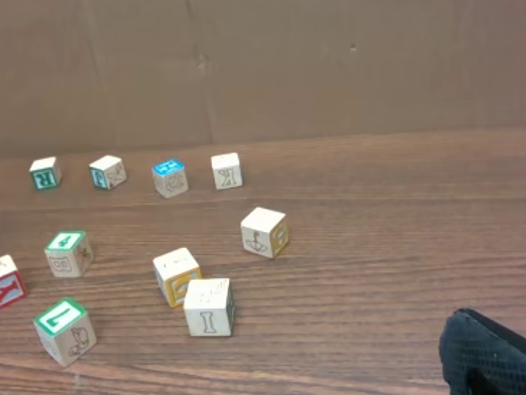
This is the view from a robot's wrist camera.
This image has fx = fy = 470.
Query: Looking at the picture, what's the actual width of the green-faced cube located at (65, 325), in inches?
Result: Around 1.4 inches, I'd say.
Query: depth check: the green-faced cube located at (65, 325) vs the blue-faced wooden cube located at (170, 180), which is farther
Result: The blue-faced wooden cube, it's more distant.
